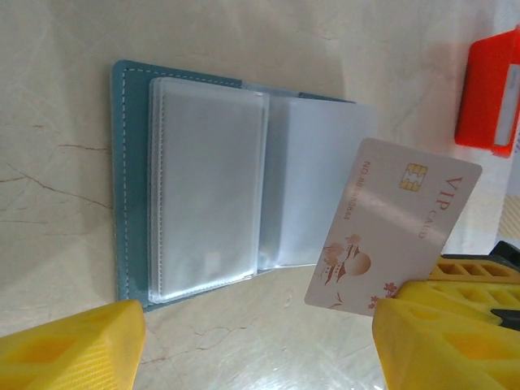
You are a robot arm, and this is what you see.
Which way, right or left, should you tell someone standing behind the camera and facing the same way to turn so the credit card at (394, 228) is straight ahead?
right
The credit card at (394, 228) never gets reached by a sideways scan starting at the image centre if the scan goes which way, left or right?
left
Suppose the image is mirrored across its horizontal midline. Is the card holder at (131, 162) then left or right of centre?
left
